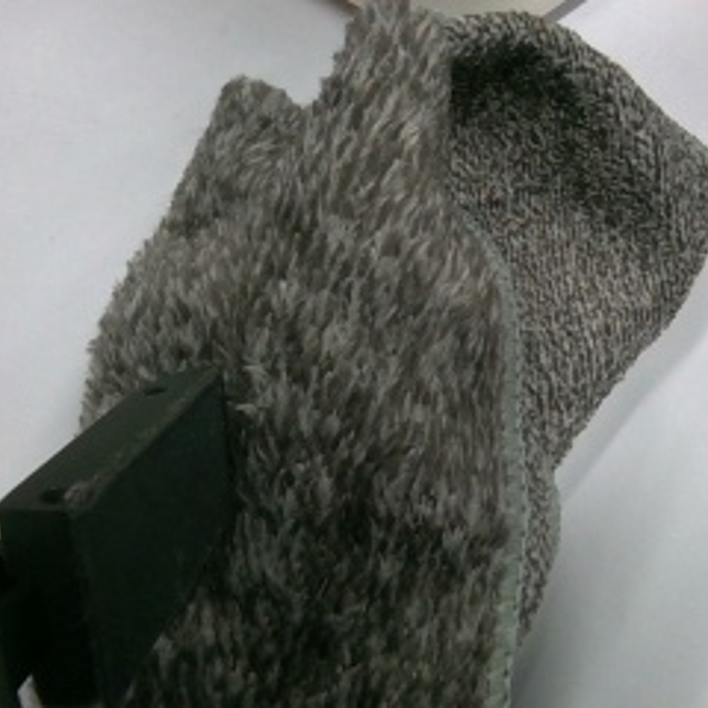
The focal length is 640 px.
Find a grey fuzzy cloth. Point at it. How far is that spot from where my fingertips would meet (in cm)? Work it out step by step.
Where the fingertips would meet: at (500, 390), depth ≈ 11.2 cm
Grey fuzzy cloth: at (423, 258), depth ≈ 10.6 cm
Forward = object depth − fingertip depth = 10.6 − 11.2 = -0.6 cm
Right of the fingertips ≈ -1.3 cm
Down from the fingertips ≈ -2.2 cm
Distance = √(forward² + right² + down²) = √((-0.6)² + (-1.3)² + (-2.2)²) = 2.6 cm
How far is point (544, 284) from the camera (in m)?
0.164
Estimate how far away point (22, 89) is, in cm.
20.2
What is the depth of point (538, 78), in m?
0.158
